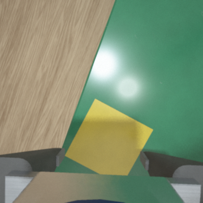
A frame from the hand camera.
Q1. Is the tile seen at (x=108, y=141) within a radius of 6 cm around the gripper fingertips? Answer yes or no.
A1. yes

